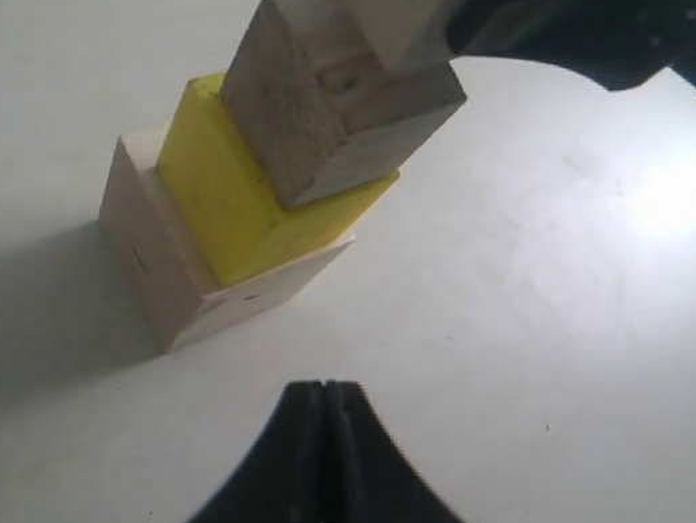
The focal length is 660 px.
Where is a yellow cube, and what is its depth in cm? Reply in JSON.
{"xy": [215, 180], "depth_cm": 23.7}
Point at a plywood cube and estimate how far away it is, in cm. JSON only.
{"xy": [329, 123], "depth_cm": 18.4}
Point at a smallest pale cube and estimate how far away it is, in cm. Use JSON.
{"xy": [186, 305], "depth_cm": 27.8}
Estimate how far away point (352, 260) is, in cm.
39.3
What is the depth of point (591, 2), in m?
0.16
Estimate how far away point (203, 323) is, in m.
0.30
